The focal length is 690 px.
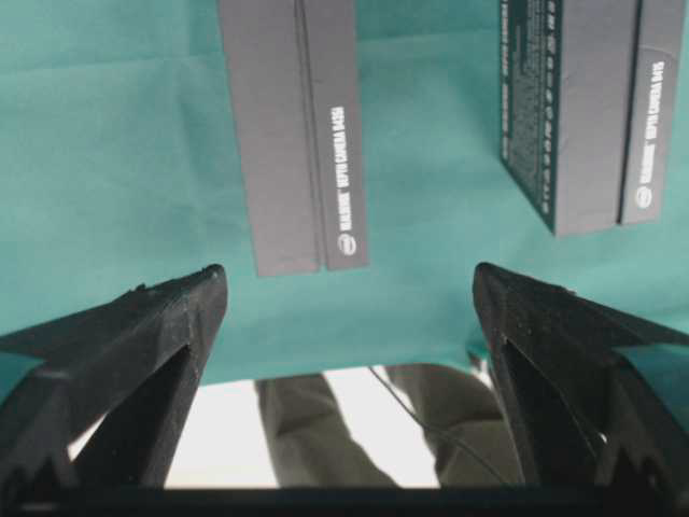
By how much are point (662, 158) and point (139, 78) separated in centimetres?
27.0

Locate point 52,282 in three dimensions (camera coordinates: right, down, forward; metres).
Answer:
(-0.183, 0.030, 0.418)

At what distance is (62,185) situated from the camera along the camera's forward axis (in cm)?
38.8

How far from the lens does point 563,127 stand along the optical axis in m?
0.316

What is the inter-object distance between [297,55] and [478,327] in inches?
6.79

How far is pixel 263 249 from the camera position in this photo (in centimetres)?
32.5

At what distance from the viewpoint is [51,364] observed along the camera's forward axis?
0.309 feet

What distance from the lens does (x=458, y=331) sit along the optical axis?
1.574ft

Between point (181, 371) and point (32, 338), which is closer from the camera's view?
point (32, 338)

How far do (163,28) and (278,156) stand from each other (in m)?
0.109

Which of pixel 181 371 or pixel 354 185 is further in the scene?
pixel 354 185

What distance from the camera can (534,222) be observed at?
44.3cm

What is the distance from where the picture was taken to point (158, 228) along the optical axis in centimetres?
41.0

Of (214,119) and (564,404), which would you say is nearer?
(564,404)

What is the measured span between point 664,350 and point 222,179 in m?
0.326

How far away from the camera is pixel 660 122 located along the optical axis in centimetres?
31.8

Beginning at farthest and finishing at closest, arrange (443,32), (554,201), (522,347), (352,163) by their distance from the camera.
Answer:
(443,32) → (554,201) → (352,163) → (522,347)

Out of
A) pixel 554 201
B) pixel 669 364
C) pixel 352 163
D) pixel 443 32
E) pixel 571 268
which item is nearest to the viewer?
pixel 669 364

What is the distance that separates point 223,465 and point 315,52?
49.89 inches

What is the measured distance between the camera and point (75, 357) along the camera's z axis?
9.7cm

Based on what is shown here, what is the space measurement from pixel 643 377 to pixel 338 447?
0.879 metres

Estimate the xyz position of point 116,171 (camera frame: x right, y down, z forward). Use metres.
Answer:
(-0.131, -0.037, 0.388)

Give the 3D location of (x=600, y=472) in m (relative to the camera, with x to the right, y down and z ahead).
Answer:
(0.036, 0.034, 0.095)
